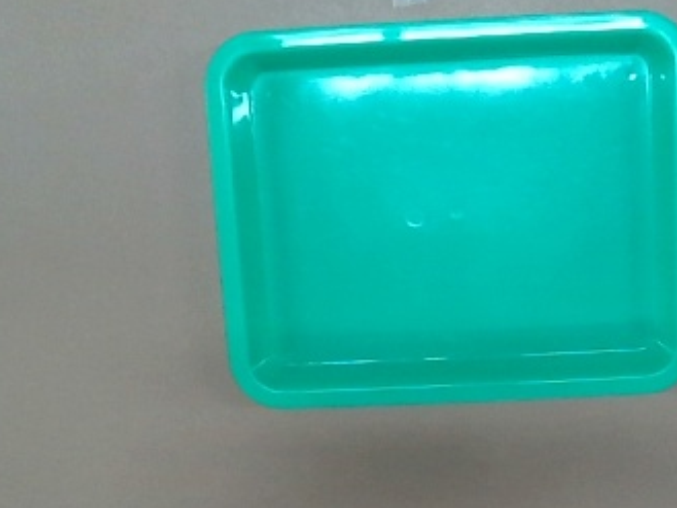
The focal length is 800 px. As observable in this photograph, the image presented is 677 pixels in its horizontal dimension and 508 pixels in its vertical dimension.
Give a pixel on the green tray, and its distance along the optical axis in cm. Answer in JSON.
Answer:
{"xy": [455, 214], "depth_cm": 57.0}

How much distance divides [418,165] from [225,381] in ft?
0.722

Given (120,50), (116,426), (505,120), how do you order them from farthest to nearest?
(116,426) → (120,50) → (505,120)

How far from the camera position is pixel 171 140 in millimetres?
600

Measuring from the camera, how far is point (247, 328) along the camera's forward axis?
0.580m

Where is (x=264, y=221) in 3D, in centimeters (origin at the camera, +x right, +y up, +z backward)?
(-5.1, 2.3, -59.1)

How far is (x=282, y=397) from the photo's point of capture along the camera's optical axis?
58.2 cm

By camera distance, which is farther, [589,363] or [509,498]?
[509,498]

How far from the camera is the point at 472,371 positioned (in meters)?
0.570

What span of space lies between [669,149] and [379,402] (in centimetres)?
27.1

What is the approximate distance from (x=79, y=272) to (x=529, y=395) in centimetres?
34.5

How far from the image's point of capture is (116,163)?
61.0 cm

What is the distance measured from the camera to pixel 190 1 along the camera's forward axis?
22.93 inches

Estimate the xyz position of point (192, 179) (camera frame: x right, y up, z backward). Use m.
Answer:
(-0.103, 0.053, -0.602)

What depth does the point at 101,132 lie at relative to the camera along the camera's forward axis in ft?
1.996

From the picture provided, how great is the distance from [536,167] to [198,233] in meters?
0.251

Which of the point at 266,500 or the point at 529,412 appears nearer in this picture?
the point at 529,412

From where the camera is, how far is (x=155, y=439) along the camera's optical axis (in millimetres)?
640
